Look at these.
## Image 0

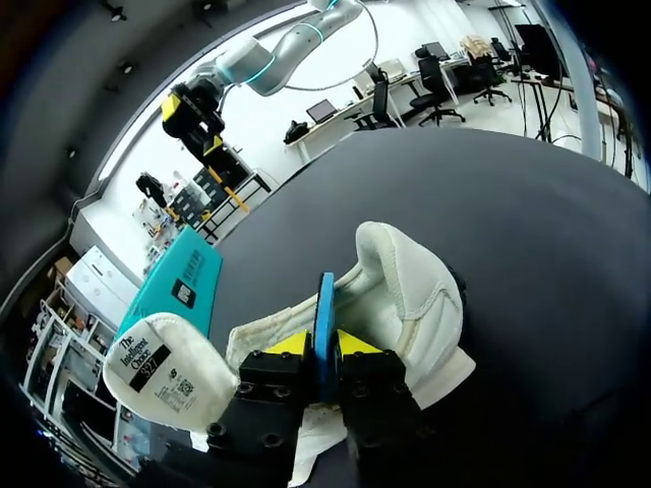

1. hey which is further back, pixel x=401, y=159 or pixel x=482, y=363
pixel x=401, y=159
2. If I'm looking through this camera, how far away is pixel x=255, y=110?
241.7 centimetres
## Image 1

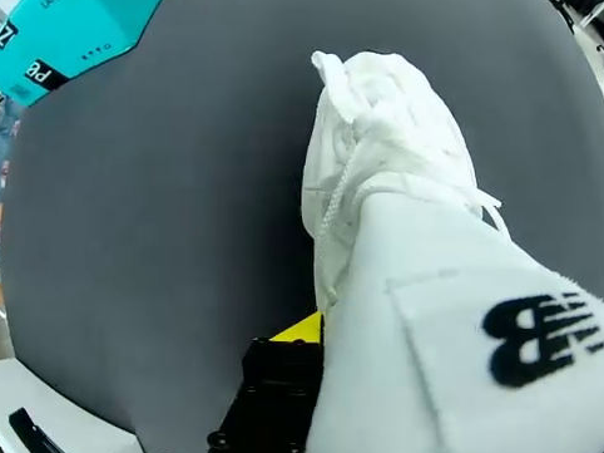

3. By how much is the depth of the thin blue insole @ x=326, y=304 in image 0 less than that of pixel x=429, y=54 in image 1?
7.4 centimetres
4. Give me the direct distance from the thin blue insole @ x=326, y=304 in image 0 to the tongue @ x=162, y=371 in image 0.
10.7 centimetres
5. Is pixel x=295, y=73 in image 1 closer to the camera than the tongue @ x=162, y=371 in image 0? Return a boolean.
false
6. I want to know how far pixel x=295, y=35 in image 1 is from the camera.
19.1 centimetres
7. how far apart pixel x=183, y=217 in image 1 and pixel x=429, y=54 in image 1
25.0 centimetres
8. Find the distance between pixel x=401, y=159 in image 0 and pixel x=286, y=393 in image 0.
44.5 centimetres
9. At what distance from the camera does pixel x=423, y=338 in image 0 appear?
8.0 centimetres
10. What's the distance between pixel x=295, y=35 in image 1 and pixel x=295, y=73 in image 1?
4.7 centimetres
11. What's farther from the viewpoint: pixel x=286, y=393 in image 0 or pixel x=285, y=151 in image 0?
pixel x=285, y=151 in image 0
